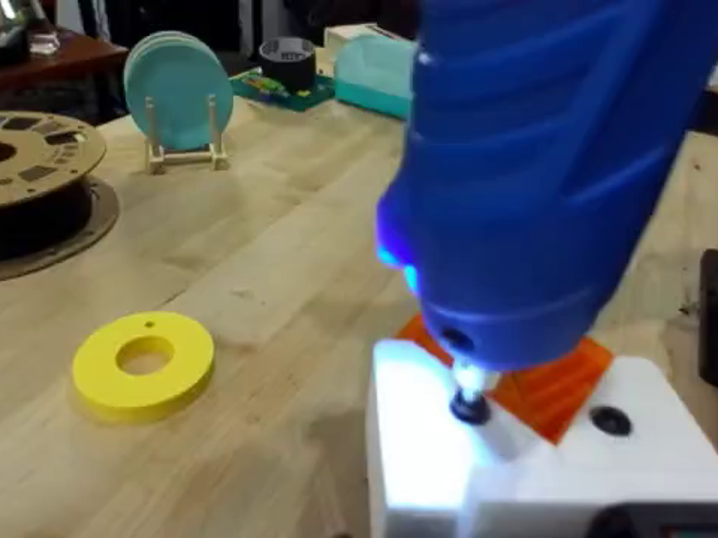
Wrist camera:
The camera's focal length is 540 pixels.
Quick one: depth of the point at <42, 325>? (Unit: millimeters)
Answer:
That's 395 mm.
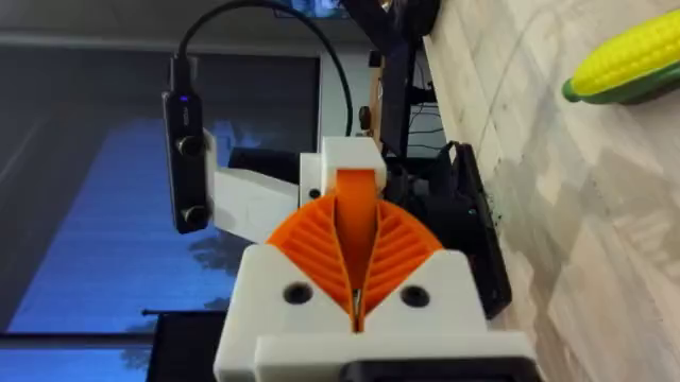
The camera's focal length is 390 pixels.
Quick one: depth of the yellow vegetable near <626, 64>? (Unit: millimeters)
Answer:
That's 198 mm.
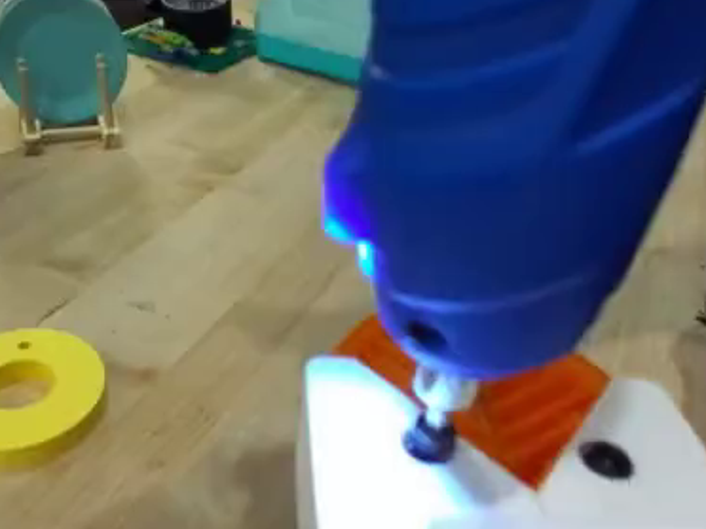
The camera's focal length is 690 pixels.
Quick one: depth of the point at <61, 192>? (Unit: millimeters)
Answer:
That's 533 mm.
